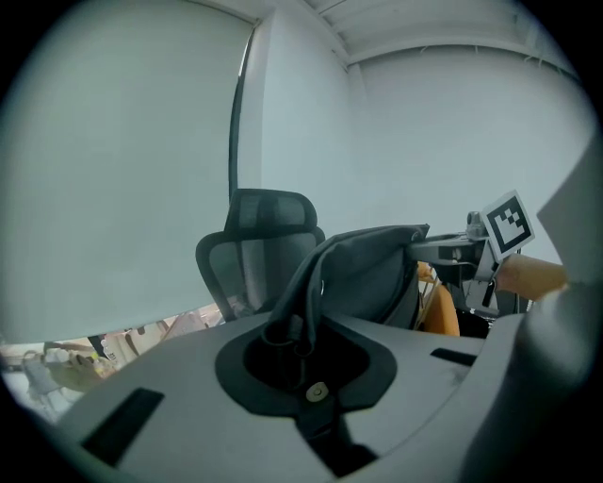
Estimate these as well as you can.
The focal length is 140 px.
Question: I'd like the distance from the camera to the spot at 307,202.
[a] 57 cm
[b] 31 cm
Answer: a

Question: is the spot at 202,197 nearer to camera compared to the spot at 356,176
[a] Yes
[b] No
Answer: a

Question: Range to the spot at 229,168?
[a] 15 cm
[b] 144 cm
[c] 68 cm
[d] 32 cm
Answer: c

